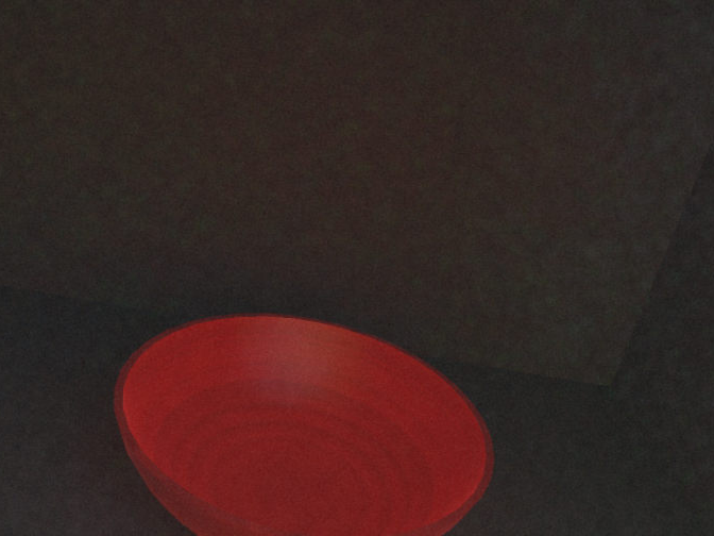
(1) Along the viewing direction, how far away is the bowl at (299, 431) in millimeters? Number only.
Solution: 333
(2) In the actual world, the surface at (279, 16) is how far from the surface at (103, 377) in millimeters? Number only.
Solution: 179
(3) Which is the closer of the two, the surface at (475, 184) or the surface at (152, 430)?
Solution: surface at (152, 430)
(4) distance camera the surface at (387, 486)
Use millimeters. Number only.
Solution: 310
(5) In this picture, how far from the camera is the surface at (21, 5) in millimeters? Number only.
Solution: 344
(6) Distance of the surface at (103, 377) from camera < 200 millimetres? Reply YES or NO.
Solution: NO
